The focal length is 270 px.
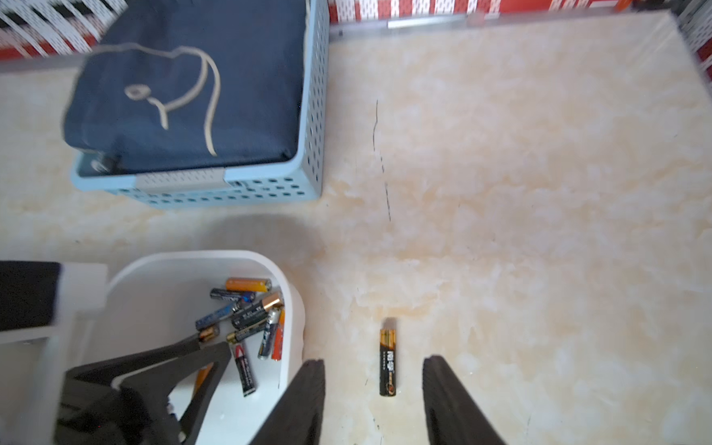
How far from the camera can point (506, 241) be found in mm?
258

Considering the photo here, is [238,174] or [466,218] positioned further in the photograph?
[466,218]

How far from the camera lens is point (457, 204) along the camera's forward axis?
0.278 meters

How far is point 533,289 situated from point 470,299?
0.058 metres

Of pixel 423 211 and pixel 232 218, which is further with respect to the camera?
pixel 232 218

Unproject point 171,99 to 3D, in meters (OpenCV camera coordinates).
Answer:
(-0.159, -0.099, 0.245)

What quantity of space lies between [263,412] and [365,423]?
9.1 cm

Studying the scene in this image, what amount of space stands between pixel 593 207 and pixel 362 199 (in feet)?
0.763

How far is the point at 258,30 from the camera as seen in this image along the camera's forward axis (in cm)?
28.7

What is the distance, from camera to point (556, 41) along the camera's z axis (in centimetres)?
32.8

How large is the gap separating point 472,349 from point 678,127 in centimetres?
31.5

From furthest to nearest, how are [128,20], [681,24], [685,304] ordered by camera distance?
[681,24]
[128,20]
[685,304]

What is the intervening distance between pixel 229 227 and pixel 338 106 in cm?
18.7

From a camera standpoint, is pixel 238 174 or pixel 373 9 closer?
pixel 238 174

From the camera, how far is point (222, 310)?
26.5 centimetres

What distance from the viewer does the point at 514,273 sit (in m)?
0.247

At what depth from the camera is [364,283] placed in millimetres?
266

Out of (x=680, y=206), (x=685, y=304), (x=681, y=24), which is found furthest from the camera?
(x=681, y=24)

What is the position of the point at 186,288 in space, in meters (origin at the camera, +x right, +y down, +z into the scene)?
(-0.175, 0.064, 0.290)

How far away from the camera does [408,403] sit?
227mm

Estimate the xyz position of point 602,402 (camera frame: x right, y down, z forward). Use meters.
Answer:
(0.200, 0.136, 0.206)

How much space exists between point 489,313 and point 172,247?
335 millimetres

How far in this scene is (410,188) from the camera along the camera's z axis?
29.2 centimetres
